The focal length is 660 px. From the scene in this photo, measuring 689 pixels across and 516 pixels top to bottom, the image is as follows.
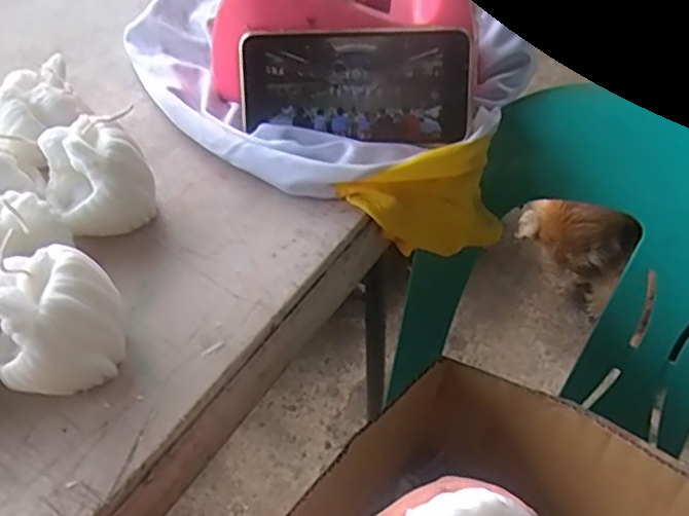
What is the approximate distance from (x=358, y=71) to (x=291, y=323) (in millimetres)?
182

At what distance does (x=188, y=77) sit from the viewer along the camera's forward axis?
521mm

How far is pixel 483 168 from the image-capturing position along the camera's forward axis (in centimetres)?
46.6

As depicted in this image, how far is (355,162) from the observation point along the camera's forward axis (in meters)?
0.435

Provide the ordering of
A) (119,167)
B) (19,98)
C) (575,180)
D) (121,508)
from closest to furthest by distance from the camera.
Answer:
(121,508)
(119,167)
(19,98)
(575,180)

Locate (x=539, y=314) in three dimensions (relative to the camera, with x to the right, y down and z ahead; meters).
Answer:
(0.378, 0.109, 1.273)

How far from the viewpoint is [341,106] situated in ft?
1.484

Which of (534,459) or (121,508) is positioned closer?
(121,508)

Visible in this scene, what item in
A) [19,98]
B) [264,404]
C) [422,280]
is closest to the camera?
[19,98]

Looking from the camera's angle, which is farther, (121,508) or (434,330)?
(434,330)

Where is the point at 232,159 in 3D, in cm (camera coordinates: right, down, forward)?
(-7.5, -6.6, 44.3)

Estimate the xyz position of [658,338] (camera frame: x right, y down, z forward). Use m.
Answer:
(0.253, 0.065, 0.528)

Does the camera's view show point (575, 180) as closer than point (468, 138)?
No

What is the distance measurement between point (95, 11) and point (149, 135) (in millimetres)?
230

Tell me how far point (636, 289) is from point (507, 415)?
0.165 m

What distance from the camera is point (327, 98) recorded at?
45.2 centimetres

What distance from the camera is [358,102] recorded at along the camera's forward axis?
0.449 meters

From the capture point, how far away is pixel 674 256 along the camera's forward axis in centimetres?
49.2

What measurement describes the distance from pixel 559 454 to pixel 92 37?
52.4 centimetres

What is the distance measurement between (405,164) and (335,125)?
2.46 inches

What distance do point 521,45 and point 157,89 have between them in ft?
0.933

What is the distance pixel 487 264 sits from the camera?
135.1 centimetres

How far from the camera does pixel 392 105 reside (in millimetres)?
448
